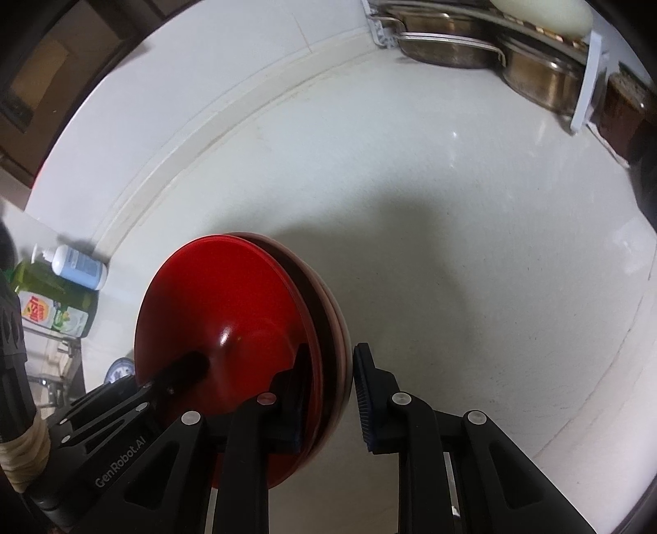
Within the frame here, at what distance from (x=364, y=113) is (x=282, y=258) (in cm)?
26.3

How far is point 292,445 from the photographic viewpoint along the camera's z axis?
0.064 m

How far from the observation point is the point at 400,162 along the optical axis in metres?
0.223

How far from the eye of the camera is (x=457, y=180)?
199mm

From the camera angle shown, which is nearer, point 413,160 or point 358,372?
point 358,372

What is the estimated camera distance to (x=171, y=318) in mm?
134

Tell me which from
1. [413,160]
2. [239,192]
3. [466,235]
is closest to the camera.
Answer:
[466,235]

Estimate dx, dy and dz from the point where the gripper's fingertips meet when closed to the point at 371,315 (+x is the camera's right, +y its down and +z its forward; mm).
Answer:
(27, -12, 55)

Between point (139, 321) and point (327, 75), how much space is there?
45.5 cm

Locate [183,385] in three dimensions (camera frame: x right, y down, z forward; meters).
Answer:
(-0.090, 0.062, 0.124)

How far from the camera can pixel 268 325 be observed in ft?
0.486

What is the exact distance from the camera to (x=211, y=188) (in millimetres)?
303

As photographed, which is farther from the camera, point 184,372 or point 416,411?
point 184,372

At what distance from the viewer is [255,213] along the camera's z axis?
0.840ft

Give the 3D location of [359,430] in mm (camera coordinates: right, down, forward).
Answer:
(19, 105, 158)

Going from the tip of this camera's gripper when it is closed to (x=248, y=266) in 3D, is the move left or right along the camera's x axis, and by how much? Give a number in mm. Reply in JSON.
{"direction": "left", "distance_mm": 46}

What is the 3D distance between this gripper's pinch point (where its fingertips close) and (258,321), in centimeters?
5.2

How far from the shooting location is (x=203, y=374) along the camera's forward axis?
0.141 metres

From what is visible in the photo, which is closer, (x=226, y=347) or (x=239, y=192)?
(x=226, y=347)

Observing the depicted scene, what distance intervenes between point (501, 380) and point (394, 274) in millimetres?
115

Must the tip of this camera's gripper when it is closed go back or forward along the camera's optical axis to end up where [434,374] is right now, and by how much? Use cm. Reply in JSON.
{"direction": "forward", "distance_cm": 2.8}

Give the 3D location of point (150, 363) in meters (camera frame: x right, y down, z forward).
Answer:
(-0.114, 0.051, 0.122)

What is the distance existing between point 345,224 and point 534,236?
6.66 inches

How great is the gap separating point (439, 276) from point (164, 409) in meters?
0.204

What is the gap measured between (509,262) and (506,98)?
0.262 m

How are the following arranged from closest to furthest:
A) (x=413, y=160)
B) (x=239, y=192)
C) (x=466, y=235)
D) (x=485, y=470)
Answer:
(x=485, y=470), (x=466, y=235), (x=413, y=160), (x=239, y=192)

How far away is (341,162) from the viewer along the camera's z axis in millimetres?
245
